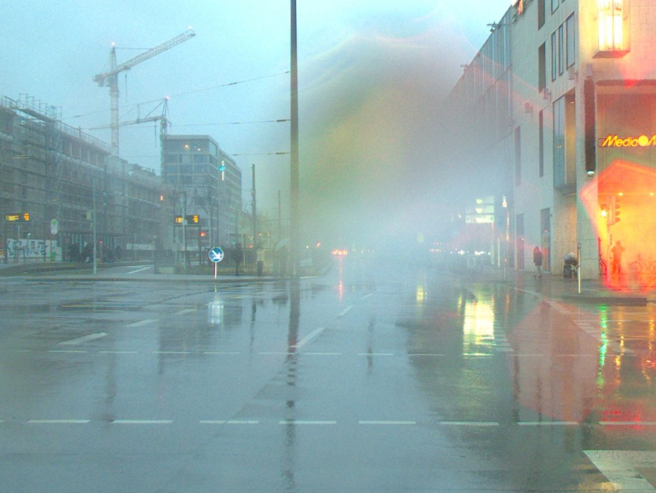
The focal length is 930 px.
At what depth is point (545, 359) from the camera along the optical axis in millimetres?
51526

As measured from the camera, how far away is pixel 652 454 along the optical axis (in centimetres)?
663

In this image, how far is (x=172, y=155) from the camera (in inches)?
1549

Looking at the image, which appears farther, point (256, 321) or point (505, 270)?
point (505, 270)

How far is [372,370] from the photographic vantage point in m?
11.2

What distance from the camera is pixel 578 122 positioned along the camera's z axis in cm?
4485

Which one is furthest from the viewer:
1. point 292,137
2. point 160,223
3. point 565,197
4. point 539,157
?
point 539,157

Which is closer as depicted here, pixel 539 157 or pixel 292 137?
pixel 292 137

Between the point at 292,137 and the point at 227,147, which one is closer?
the point at 227,147

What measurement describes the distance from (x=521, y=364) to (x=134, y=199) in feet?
88.8

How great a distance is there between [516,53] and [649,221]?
1635 cm

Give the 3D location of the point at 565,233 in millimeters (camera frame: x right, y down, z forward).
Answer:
(13060, -660, 50136)

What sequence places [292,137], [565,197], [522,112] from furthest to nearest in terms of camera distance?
[522,112]
[565,197]
[292,137]

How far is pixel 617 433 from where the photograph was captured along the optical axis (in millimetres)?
7540

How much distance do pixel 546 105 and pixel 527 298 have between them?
39.7ft

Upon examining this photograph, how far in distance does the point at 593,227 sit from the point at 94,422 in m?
39.4

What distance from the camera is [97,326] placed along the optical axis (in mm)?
17005

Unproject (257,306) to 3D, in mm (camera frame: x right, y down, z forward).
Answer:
(-2987, 2424, 39908)

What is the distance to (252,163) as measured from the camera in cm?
3973

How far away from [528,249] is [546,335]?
538cm

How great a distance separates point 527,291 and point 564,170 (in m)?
7.38

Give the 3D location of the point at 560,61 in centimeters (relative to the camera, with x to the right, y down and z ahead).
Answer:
(1244, -946, 4887)

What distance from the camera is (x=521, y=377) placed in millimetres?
55434
